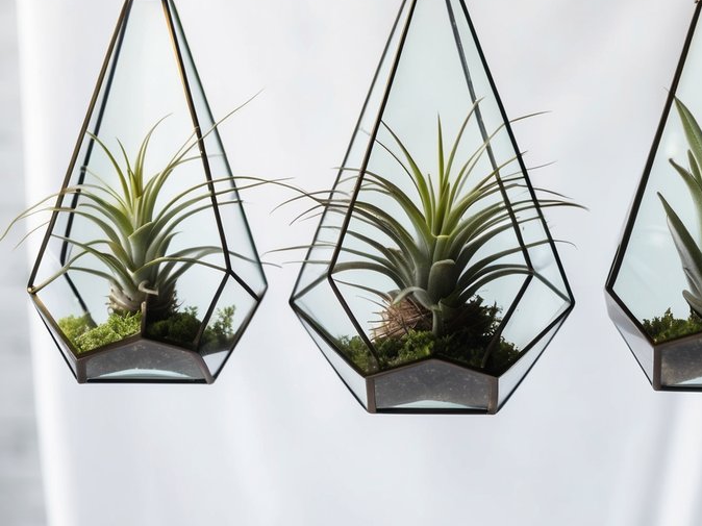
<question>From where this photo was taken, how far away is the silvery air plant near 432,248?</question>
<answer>72.3 cm</answer>
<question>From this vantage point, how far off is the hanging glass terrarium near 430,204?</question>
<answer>72.4 cm</answer>
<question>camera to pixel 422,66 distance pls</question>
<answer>73.2 cm</answer>
